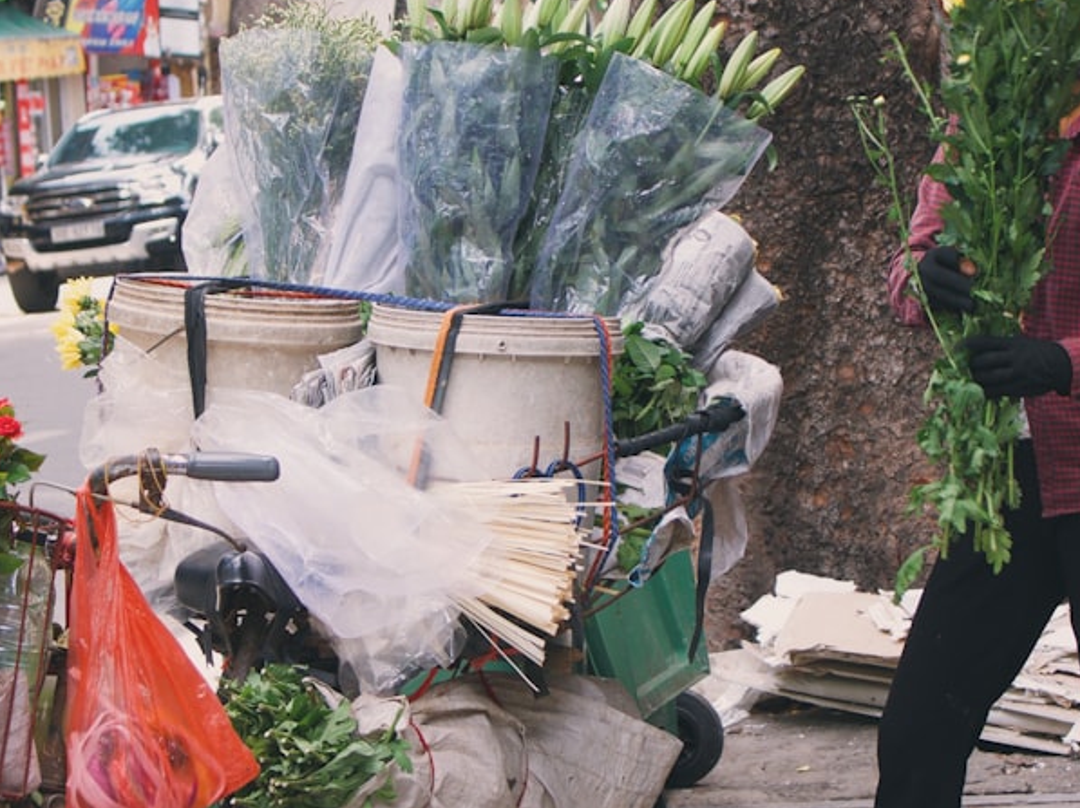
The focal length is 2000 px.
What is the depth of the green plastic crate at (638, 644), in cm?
402.3
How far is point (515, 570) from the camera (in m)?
3.125
